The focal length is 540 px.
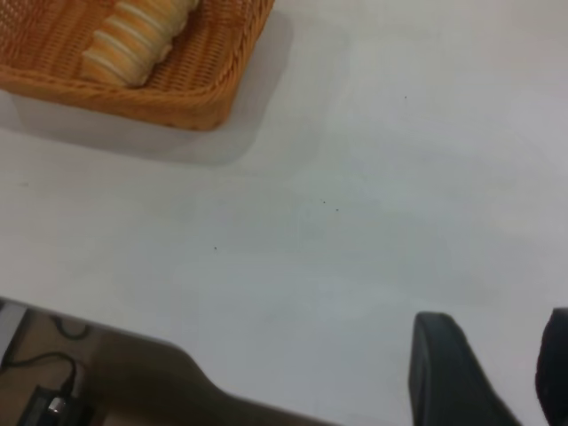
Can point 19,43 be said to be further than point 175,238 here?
Yes

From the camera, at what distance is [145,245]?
460mm

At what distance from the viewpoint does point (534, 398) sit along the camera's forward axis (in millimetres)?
396

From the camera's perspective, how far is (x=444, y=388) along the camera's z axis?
0.303 ft

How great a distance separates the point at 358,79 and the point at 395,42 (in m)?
0.061

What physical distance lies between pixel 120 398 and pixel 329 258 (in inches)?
32.16

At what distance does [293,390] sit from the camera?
1.325ft

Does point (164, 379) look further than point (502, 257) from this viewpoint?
Yes

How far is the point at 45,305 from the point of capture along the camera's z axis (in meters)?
0.440

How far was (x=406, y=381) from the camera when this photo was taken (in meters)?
0.404

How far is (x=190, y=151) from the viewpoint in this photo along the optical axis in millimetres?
500

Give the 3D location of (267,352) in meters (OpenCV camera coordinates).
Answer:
(-0.009, 0.105, 0.416)

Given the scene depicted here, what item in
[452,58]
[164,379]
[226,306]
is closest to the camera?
[226,306]

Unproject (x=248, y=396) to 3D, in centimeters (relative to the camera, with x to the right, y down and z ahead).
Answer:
(-2.3, 13.3, 40.3)

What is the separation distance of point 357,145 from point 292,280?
0.474 feet

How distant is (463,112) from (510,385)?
0.247 meters

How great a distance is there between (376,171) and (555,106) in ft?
0.600

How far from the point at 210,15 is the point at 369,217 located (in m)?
0.267

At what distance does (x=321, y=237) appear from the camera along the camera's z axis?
457 mm

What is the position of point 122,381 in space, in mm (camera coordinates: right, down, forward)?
(-323, 337, 1116)

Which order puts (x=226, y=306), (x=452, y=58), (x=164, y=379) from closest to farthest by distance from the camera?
(x=226, y=306) → (x=452, y=58) → (x=164, y=379)

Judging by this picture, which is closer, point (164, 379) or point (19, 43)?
point (19, 43)

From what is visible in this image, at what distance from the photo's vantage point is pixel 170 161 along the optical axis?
0.496 m
